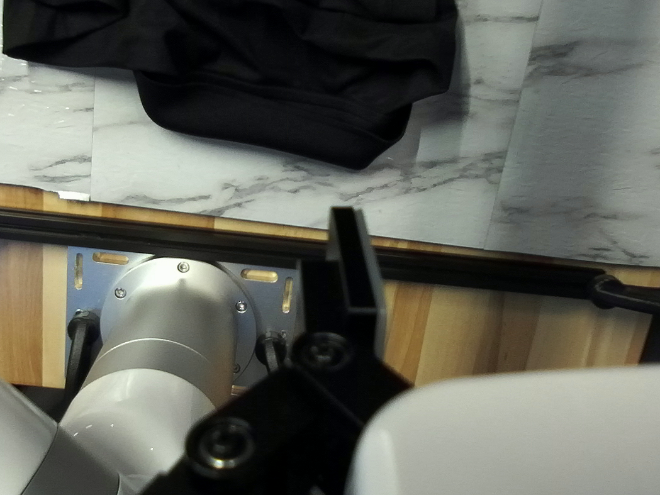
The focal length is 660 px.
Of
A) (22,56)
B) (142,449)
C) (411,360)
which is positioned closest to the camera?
(142,449)

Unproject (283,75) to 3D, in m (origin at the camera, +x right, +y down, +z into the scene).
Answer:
(-0.033, -0.120, 0.456)

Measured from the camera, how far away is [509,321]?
0.56 meters

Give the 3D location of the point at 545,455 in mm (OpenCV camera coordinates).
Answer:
(22, 22, 73)

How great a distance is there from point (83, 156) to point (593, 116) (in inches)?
14.89

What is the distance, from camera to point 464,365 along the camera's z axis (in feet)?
1.88

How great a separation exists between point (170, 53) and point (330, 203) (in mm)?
166

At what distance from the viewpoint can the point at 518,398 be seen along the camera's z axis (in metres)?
0.08

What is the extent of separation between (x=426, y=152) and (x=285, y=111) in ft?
0.38

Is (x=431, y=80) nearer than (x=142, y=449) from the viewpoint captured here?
No

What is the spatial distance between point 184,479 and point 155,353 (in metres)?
0.30

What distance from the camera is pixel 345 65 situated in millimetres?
457

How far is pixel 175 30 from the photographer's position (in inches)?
16.33

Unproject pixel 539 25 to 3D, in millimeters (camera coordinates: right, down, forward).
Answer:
(146, -156, 475)

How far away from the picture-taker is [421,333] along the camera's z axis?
55.9 cm

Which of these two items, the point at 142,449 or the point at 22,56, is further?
the point at 22,56

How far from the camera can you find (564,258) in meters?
0.54

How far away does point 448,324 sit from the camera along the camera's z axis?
558mm

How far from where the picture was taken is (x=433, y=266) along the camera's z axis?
527 millimetres

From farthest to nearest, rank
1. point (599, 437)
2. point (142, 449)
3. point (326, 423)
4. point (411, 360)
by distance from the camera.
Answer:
point (411, 360)
point (142, 449)
point (326, 423)
point (599, 437)

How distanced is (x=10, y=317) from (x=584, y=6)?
498 millimetres

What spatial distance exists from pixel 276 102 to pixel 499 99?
0.17 meters
